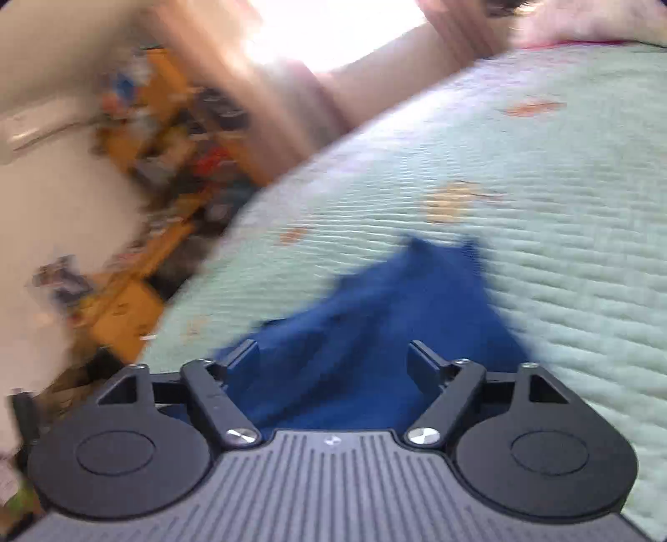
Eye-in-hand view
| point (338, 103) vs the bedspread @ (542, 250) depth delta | 5.9 ft |
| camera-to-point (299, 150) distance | 7.2 ft |
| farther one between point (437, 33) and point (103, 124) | Point (103, 124) |
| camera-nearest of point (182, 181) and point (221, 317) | Point (221, 317) |
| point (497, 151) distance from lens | 1.1 ft |
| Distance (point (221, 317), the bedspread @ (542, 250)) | 1.8 ft |
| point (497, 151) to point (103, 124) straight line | 9.5 ft |
